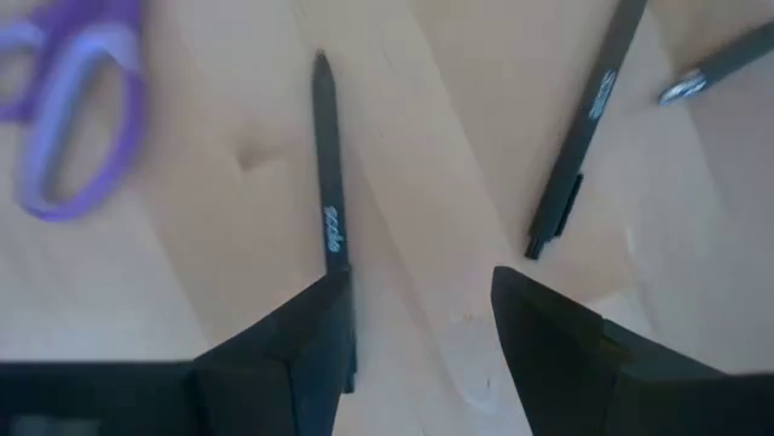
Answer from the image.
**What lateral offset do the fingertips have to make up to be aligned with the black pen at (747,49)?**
14.3 cm right to line up with the black pen at (747,49).

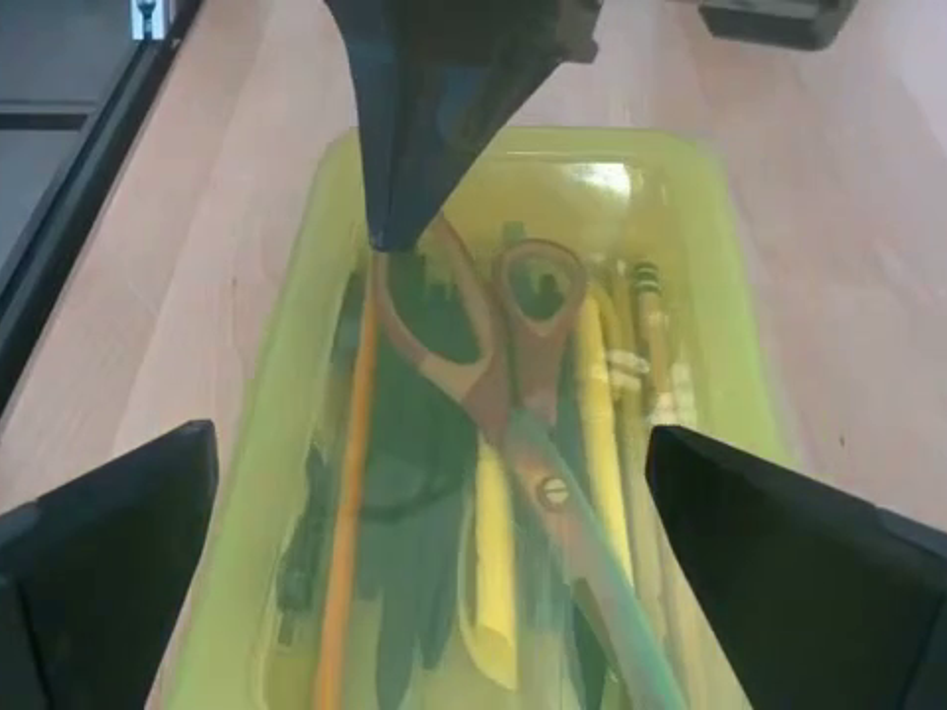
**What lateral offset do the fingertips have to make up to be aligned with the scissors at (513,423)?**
3.5 cm right to line up with the scissors at (513,423).

